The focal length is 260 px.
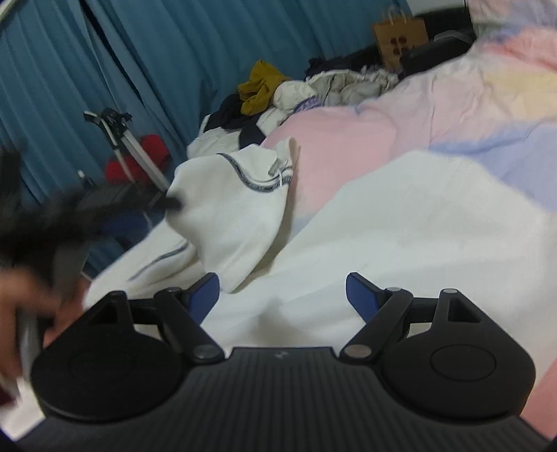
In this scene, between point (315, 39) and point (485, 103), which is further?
point (315, 39)

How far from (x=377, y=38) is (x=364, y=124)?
4.009 ft

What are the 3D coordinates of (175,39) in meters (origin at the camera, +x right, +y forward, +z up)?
(-0.604, 1.105, 0.995)

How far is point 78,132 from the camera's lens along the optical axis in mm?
1169

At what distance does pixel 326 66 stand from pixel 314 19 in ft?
1.59

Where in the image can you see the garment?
(236, 201)

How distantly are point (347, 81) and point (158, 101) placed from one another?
1031 mm

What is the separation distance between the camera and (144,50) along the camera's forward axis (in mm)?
1084

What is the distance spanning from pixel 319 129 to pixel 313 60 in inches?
35.81

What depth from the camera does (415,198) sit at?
0.676 feet

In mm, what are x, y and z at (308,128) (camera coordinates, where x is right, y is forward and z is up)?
(44, 434, 154)

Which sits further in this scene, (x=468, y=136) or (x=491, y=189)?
(x=468, y=136)

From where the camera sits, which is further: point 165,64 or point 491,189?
point 165,64

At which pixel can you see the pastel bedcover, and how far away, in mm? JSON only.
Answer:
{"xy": [487, 104], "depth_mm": 283}

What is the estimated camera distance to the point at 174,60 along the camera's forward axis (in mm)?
1162

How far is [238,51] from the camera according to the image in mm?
1232

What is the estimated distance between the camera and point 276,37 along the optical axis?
4.051 ft

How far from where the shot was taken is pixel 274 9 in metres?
1.15

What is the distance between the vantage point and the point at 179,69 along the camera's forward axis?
1.20m
